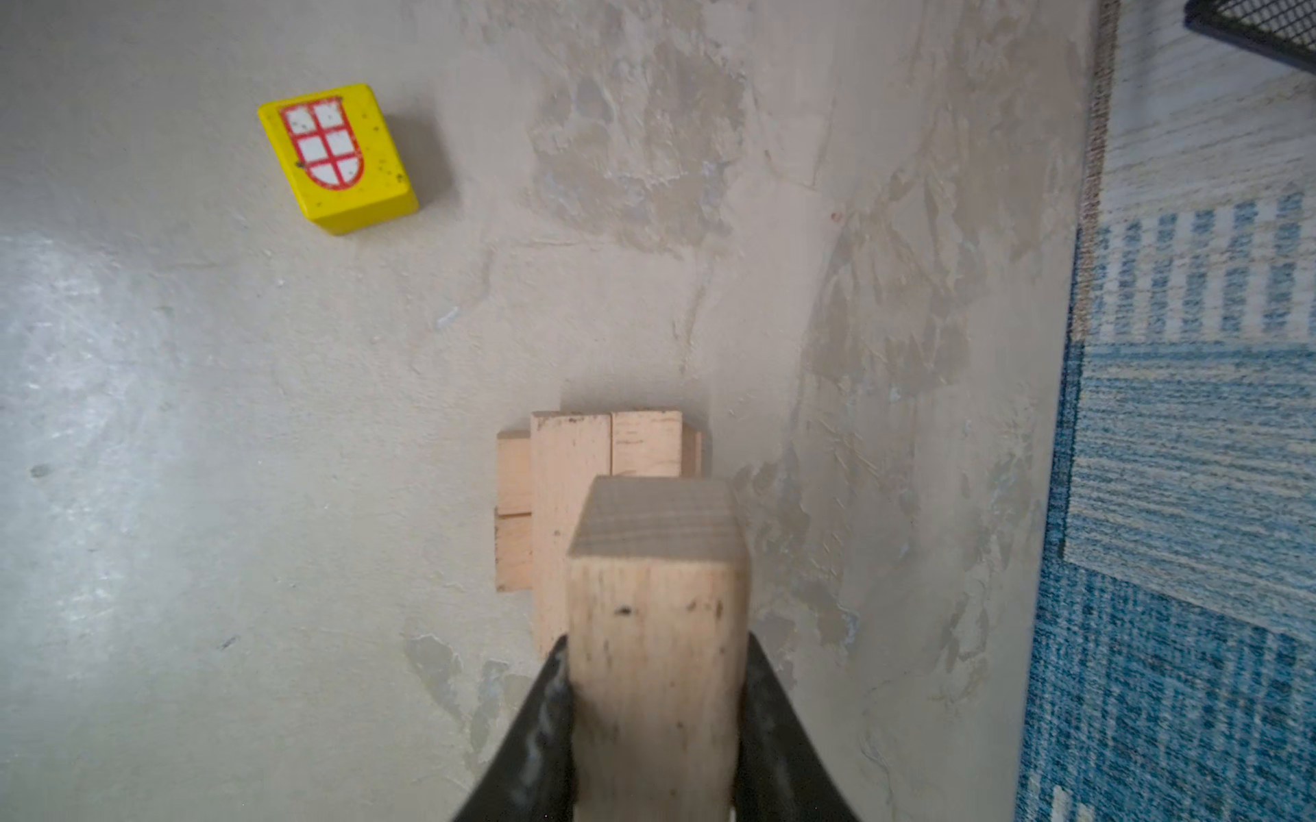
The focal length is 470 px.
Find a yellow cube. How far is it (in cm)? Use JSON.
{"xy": [326, 129], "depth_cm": 12.7}
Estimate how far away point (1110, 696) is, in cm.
28.1
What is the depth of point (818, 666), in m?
0.227
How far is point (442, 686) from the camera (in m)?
0.169
